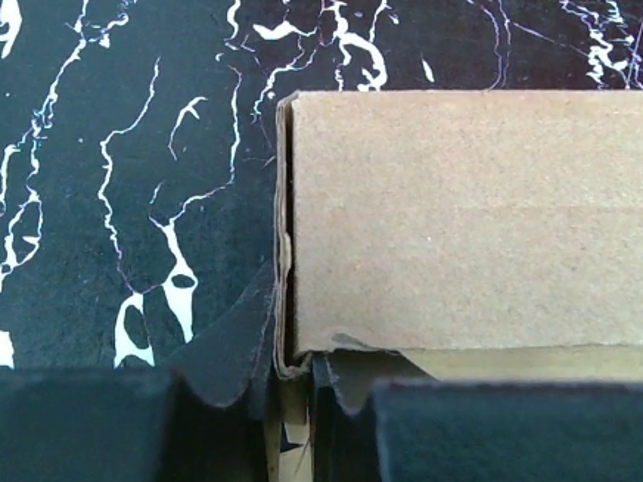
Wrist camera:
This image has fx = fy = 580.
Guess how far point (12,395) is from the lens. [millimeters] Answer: about 33 mm
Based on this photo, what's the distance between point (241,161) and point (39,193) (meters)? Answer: about 0.070 m
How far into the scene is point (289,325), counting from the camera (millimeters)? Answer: about 92 mm
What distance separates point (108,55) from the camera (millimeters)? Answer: about 214 mm
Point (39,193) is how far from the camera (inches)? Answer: about 7.5 in
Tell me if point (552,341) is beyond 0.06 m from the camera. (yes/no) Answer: yes
